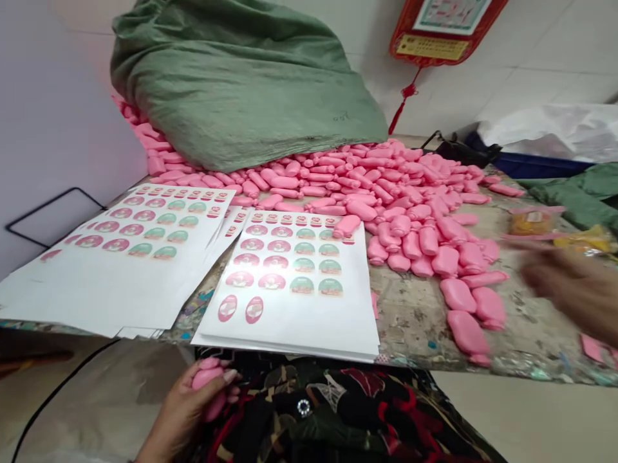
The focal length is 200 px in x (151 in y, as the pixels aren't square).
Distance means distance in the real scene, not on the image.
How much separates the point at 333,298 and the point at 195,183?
0.51 m

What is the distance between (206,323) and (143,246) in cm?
23.5

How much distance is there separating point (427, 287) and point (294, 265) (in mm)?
253

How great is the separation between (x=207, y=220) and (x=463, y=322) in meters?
0.51

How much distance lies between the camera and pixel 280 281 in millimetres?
345

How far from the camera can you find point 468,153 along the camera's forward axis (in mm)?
742

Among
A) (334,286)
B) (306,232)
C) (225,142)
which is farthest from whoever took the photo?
(225,142)

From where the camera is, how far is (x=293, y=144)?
54.7cm

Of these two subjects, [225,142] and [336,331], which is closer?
[336,331]

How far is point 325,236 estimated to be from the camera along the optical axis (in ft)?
1.42

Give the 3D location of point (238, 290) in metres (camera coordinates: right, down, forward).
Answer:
(-0.115, 0.127, 0.323)

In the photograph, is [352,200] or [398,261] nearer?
[398,261]

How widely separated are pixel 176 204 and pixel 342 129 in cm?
55.2

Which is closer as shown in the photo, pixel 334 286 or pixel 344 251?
pixel 334 286

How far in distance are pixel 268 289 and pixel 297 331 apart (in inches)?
3.61

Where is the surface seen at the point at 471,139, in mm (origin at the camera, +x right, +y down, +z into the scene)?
(819, -616, 1056)

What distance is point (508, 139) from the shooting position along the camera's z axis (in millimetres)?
760

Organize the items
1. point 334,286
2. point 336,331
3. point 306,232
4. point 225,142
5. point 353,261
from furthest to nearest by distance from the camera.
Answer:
point 225,142 > point 306,232 > point 353,261 > point 334,286 > point 336,331

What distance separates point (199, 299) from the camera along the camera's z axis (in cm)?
32.7

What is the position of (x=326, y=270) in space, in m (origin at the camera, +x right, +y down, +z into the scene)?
(0.030, 0.094, 0.370)

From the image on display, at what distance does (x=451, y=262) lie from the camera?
388 mm

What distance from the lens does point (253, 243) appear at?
0.40 metres

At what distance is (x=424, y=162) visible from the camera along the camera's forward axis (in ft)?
2.18
